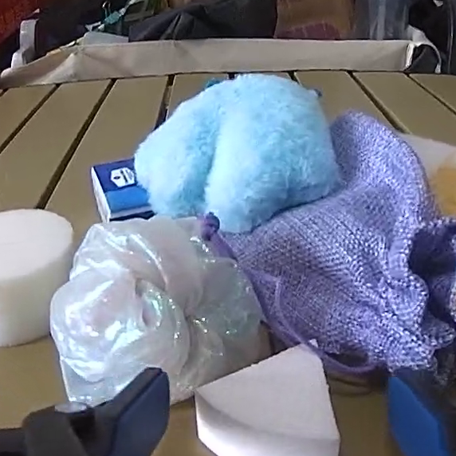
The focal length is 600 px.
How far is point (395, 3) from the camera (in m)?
0.717
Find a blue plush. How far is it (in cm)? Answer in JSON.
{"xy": [237, 156], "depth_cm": 23.7}
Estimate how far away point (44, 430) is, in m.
0.087
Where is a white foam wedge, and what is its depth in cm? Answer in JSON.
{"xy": [269, 411], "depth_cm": 15.8}
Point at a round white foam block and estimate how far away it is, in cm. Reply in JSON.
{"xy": [2, 264], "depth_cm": 20.9}
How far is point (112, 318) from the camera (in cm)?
16.9
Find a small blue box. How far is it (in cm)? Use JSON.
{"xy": [118, 184], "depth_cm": 27.9}
